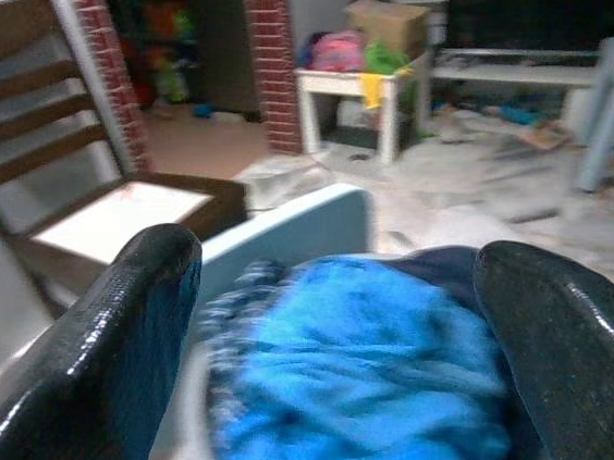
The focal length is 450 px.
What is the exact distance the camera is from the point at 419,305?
0.343m

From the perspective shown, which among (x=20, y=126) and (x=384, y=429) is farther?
(x=20, y=126)

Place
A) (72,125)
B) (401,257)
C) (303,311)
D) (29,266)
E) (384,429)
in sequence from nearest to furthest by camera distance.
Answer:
(384,429)
(303,311)
(401,257)
(29,266)
(72,125)

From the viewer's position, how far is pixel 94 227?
0.960 m

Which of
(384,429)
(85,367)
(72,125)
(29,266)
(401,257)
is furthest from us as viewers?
(72,125)

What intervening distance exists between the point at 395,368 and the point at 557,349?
254mm

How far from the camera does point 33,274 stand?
98.5cm

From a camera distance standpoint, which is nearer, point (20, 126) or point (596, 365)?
point (596, 365)

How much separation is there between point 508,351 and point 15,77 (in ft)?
3.825

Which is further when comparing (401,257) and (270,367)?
(401,257)

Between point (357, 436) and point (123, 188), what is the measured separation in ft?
3.242

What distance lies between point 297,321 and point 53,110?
955 millimetres

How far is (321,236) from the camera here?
0.551 meters

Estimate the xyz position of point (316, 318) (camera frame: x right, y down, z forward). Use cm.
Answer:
(0.8, 7.3, 36.5)

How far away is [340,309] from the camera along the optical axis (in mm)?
366

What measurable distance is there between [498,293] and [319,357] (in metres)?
0.253

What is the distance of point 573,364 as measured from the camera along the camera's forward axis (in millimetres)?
68

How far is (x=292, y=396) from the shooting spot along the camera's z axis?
0.306 meters

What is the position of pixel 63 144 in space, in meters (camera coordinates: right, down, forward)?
(-0.579, -0.205, 1.049)

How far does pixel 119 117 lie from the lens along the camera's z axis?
124.5cm

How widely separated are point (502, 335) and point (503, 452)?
0.279m

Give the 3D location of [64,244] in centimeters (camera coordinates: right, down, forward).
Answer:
(-50.1, 2.9, 91.1)

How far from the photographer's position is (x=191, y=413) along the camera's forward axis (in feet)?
1.214
